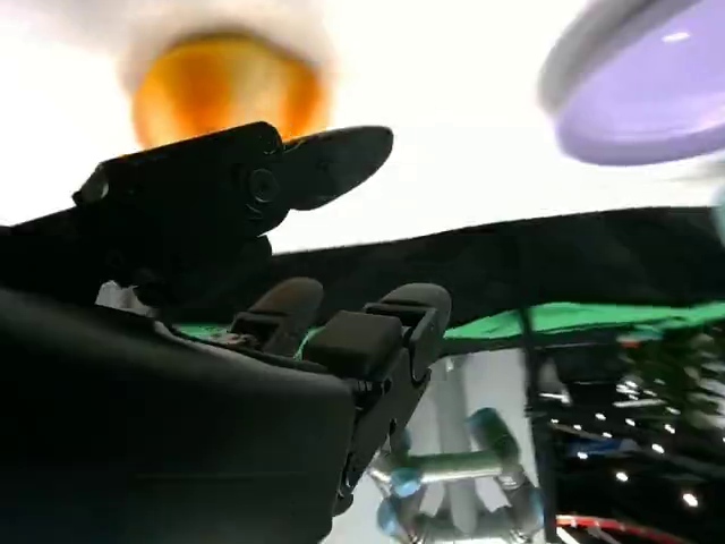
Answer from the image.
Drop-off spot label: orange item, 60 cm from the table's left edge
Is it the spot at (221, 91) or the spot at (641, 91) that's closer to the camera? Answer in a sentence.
Of the spot at (641, 91) and the spot at (221, 91), the one nearer the lens is the spot at (221, 91).
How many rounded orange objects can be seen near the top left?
One
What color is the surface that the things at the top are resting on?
White
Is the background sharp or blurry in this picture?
The background is blurry, and the white area at the top is very bright.
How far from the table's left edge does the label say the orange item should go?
60 cm
